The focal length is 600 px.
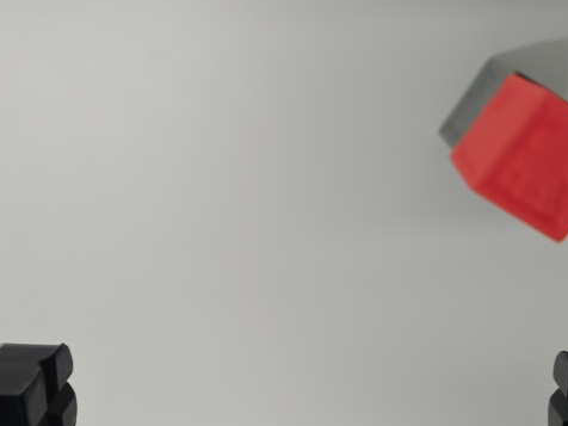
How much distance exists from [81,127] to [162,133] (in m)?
0.050

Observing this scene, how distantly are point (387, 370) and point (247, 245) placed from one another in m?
0.140

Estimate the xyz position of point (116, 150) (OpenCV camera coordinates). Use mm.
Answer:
(-106, -40, 392)

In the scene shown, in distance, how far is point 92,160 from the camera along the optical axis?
1.297 ft

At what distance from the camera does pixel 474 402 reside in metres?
0.448

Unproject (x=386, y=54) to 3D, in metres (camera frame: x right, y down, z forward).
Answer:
(0.062, -0.096, 0.362)

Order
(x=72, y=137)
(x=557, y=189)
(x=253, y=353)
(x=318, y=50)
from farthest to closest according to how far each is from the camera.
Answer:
(x=253, y=353) → (x=72, y=137) → (x=318, y=50) → (x=557, y=189)

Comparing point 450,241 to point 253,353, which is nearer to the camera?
point 450,241

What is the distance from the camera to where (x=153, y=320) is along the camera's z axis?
1.425 feet

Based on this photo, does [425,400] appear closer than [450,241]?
No

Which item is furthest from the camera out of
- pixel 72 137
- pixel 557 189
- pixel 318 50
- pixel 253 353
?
pixel 253 353

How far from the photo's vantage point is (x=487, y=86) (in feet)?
1.140

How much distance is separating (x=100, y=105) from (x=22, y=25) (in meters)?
0.062

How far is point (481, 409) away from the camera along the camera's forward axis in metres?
0.450

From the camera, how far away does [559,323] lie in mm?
421

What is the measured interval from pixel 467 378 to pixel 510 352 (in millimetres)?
37

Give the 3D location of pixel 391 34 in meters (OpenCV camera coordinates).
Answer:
(0.065, -0.107, 0.357)

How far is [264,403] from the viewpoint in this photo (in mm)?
456

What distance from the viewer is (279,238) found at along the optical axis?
0.408 meters

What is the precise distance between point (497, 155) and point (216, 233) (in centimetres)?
20.0

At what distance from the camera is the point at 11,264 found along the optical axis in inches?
16.67

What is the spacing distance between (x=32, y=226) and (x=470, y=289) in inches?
11.75

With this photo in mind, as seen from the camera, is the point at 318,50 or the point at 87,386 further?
the point at 87,386
